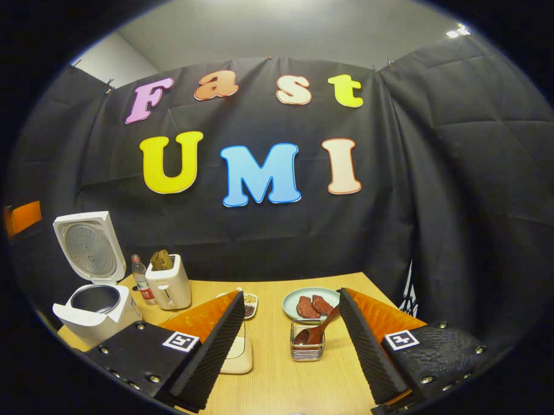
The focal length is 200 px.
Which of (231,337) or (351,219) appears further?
(351,219)

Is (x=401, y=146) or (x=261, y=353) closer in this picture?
(x=261, y=353)

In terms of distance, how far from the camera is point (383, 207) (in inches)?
33.31

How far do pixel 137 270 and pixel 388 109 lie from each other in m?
1.450

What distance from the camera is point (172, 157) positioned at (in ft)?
2.534

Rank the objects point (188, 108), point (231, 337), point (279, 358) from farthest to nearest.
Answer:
point (188, 108)
point (279, 358)
point (231, 337)

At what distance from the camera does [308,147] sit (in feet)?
2.748

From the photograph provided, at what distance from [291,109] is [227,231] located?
71.5 cm

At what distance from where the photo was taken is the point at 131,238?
760mm

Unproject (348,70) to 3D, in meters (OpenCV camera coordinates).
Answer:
(0.422, -0.992, 0.859)

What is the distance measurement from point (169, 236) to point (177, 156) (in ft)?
1.357

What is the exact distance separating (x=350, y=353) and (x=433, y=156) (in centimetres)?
93.8

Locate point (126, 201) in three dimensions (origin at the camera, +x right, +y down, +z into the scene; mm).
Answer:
(-753, -41, 746)

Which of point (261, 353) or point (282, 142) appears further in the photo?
point (282, 142)

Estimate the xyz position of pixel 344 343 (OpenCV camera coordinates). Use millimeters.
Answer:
(158, 384, 345)

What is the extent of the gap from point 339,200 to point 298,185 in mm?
205

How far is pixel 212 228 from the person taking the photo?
0.811m

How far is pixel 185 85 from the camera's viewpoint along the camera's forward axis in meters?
0.758

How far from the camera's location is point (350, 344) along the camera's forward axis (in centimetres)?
33.5

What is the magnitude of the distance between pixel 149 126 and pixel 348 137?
1015 mm

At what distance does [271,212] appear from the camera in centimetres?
83.1

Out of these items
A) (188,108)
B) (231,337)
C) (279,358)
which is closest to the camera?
(231,337)

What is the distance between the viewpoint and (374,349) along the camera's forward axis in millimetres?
57
